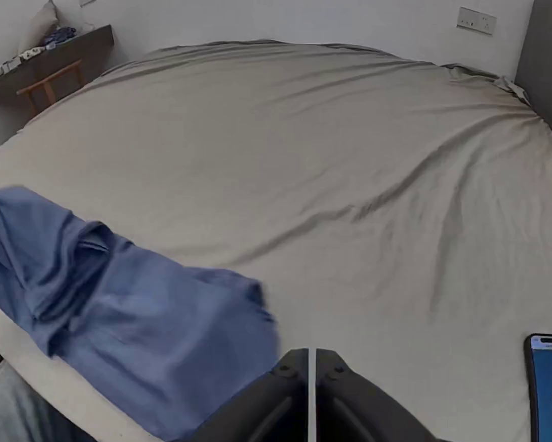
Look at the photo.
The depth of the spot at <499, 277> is 28 centimeters.
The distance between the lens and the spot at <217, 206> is 40 centimeters.
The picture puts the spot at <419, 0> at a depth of 90 centimeters.
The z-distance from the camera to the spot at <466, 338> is 24 centimeters.
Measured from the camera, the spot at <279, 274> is 31 centimeters away.
